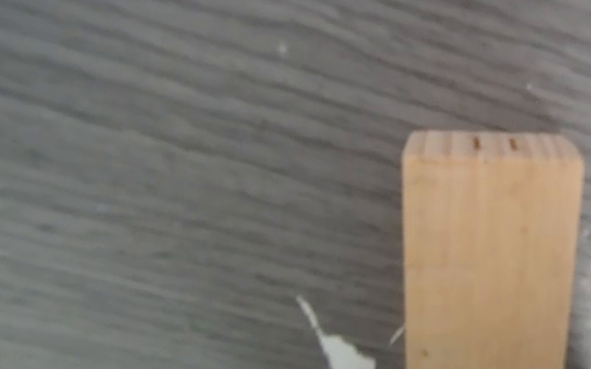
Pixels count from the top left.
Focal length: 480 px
Question: The surface at (60, 309) from the surface at (233, 350), distance? Roughly is fine.
Answer: about 3 centimetres

Question: Depth reading at the surface at (80, 39)? Roughly is fine.
Answer: about 8 centimetres

Question: How far does the surface at (453, 3) lie from the point of view of this shot? Roughly is fine.
Answer: about 7 centimetres

Question: i need the depth for the surface at (233, 350)
Roughly is fine.
Answer: about 9 centimetres

Question: camera to the surface at (185, 313) distance pls
Roughly is fine.
Answer: about 9 centimetres

Question: Nearer to camera: the surface at (60, 309), or the surface at (235, 41)?
Answer: the surface at (235, 41)

Question: Need depth of the surface at (280, 288) from the camera. Roughly is fine.
Answer: about 9 centimetres

Question: how far the surface at (453, 3) from the surface at (185, 313)
Roughly is fine.
Answer: about 7 centimetres

